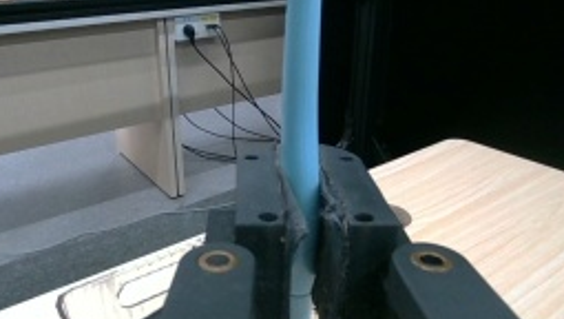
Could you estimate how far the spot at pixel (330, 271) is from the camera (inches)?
3.4 inches
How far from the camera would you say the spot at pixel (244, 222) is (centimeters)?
7.9 centimeters
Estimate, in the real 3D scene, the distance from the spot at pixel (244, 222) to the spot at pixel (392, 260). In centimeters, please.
2.4 centimeters
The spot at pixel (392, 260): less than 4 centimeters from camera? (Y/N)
N
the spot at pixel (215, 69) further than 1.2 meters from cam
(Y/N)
Y
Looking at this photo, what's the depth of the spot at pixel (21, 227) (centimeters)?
165.8 centimeters
